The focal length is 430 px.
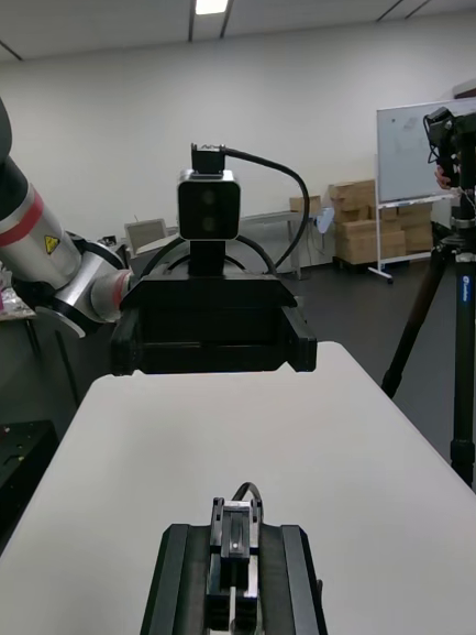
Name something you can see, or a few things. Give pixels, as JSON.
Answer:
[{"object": "small black block", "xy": [235, 547]}]

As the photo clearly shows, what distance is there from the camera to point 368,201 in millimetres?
4595

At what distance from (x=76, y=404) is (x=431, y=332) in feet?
8.139

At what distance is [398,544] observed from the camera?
564 mm

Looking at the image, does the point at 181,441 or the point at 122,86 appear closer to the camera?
the point at 181,441

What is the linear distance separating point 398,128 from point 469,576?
4.484 metres

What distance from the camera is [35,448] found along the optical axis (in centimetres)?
197.3

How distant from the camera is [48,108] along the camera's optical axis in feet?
14.575

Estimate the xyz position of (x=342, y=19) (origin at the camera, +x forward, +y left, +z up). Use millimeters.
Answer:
(4447, -1069, 3052)

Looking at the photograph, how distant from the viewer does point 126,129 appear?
177.97 inches

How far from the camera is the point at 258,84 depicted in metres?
4.521

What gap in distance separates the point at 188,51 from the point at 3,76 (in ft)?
6.149

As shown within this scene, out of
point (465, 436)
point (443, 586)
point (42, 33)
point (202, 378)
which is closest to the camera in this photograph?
point (443, 586)

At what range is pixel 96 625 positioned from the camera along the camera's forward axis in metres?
0.502

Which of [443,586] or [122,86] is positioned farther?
[122,86]

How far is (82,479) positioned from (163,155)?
4333 millimetres

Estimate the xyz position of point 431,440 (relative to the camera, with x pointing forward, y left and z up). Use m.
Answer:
(1.950, -0.885, -0.564)

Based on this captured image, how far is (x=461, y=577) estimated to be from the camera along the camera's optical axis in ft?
1.663
